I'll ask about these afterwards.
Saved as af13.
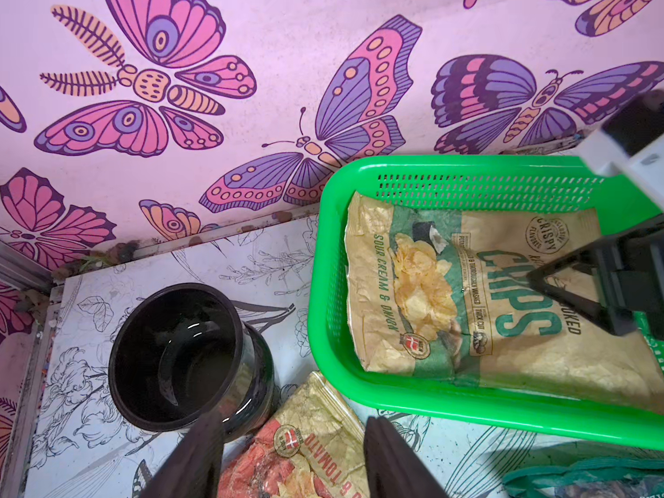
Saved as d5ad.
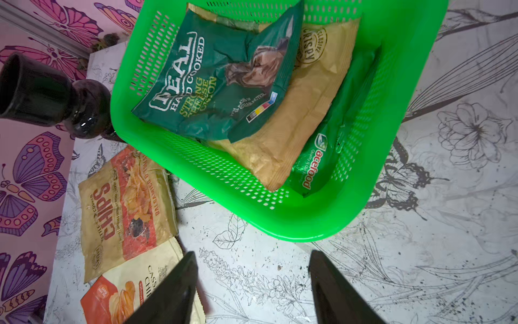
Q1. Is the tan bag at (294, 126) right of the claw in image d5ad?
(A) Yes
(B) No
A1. (A)

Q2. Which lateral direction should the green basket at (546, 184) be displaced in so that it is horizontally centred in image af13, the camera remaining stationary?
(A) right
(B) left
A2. (B)

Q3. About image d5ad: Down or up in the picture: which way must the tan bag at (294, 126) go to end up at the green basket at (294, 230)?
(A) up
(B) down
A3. (B)

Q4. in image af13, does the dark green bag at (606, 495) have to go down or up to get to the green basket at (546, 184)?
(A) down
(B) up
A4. (B)

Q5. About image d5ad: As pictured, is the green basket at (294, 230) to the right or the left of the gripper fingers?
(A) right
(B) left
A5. (A)

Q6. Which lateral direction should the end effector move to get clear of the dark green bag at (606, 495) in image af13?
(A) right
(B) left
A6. (B)

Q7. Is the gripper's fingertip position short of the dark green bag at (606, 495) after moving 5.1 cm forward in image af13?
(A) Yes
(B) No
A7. (A)

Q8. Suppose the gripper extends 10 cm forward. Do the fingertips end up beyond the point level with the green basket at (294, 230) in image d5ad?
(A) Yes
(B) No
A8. (A)

